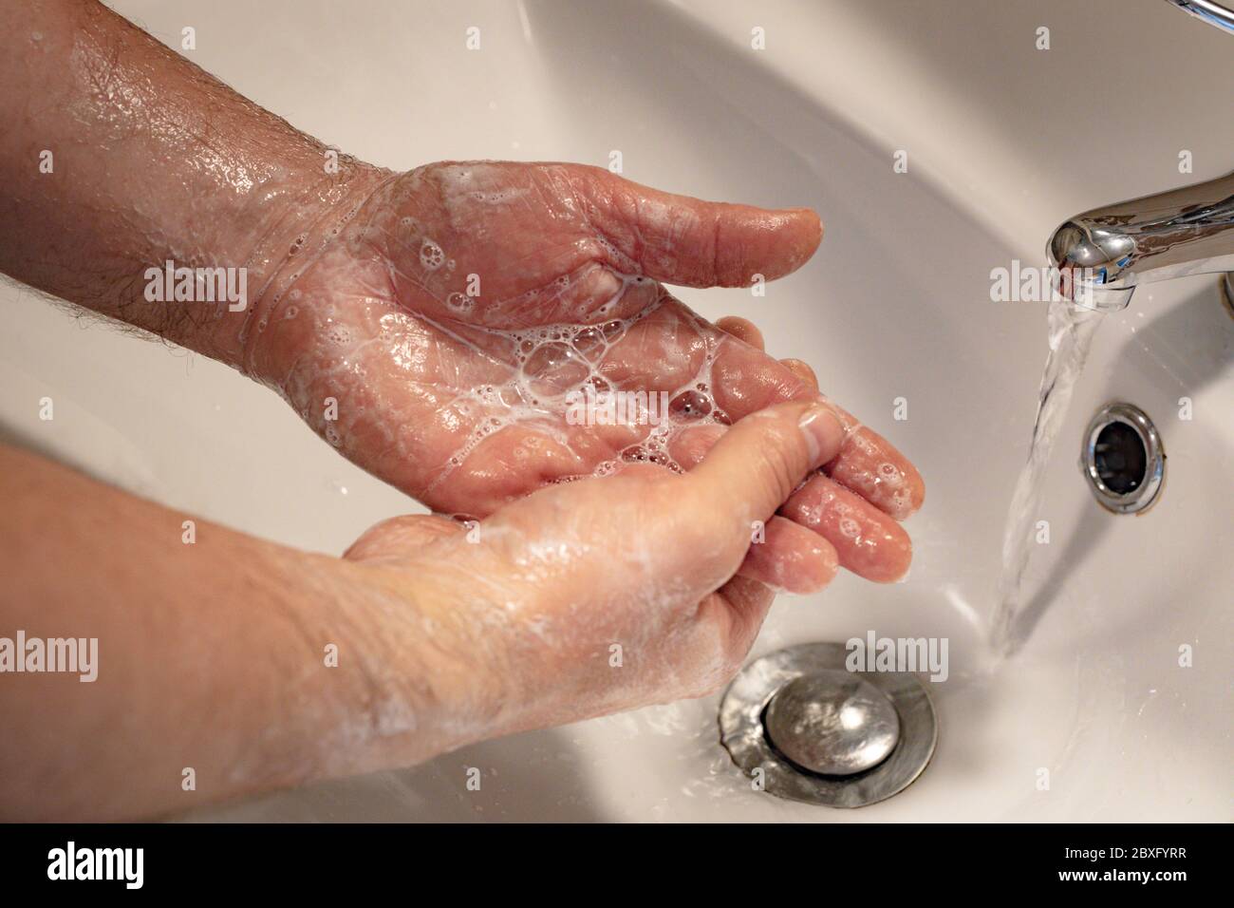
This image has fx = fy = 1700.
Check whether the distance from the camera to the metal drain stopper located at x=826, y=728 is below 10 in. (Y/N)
N.
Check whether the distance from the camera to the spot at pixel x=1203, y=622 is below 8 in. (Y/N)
N.
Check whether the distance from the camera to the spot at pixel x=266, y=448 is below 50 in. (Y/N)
Y.
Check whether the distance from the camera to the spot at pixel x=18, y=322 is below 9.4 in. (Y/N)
N.
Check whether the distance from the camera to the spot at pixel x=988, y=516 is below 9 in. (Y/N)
N.
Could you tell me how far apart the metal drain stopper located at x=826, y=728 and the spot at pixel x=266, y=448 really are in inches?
About 7.7 in.
